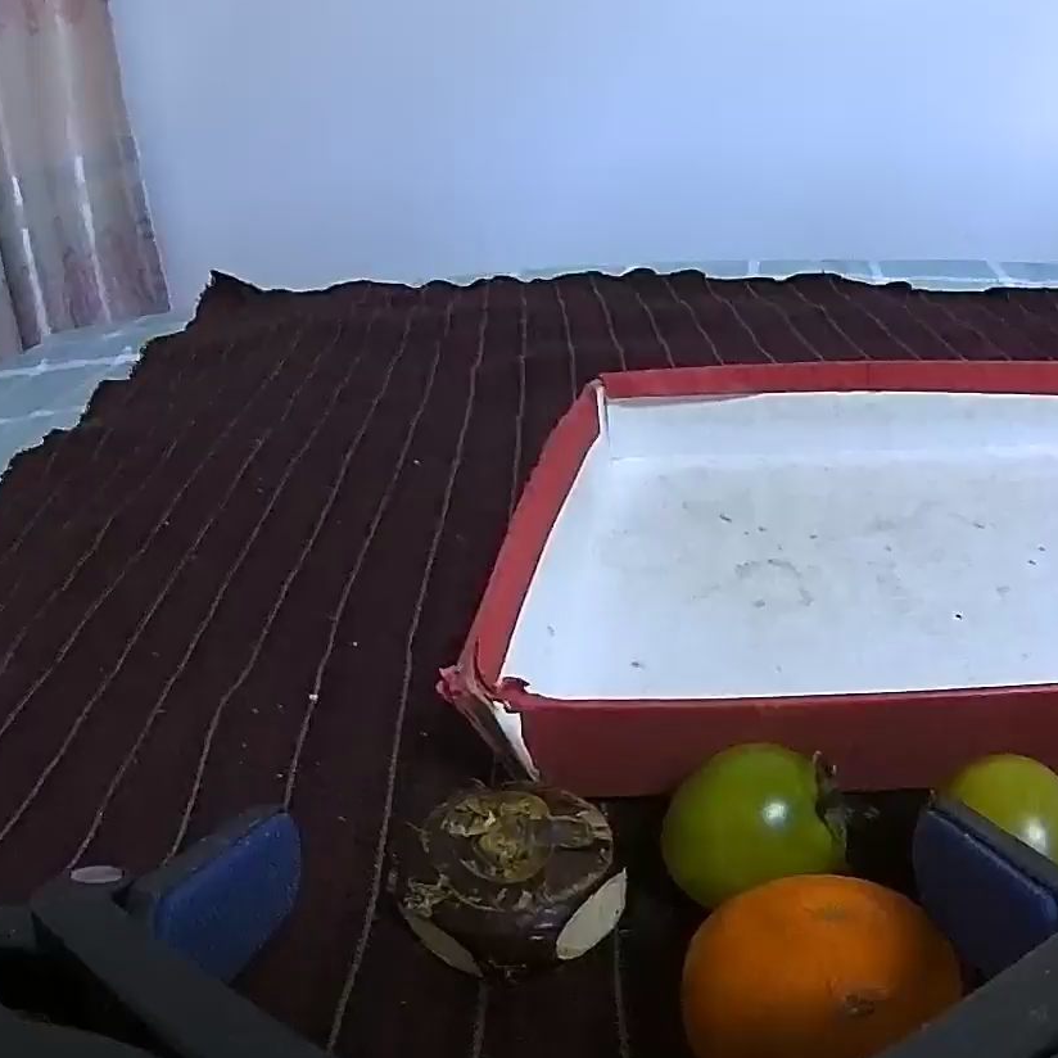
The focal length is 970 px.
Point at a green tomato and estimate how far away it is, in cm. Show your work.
Location: (755, 821)
Endpoints: (661, 845), (834, 794)
Span in the image = sqrt((834 - 661)^2 + (845 - 794)^2) = 180 px
True span: about 3.4 cm
Depth = focal length * true span / span in the image = 970 * 3.4 / 180 = 18.3 cm
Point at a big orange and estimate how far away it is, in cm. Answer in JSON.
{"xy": [819, 975], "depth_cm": 12.8}
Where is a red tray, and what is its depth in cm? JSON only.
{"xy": [1005, 724], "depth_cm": 18.6}
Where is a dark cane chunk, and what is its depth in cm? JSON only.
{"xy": [511, 866], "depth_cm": 16.9}
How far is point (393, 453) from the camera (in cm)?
39.9
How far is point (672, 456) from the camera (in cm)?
35.9
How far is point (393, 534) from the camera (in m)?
0.333
